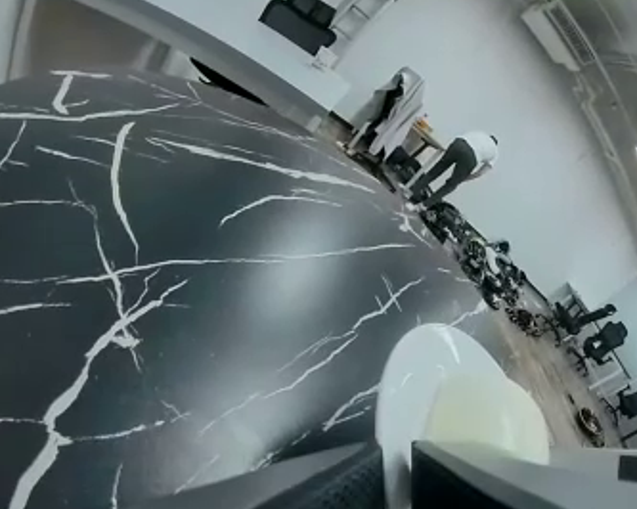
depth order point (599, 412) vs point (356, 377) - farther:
point (599, 412)
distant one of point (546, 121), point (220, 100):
point (546, 121)
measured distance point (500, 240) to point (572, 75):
2.87m
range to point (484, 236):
4.48m
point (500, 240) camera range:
4.46m
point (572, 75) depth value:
2.77m
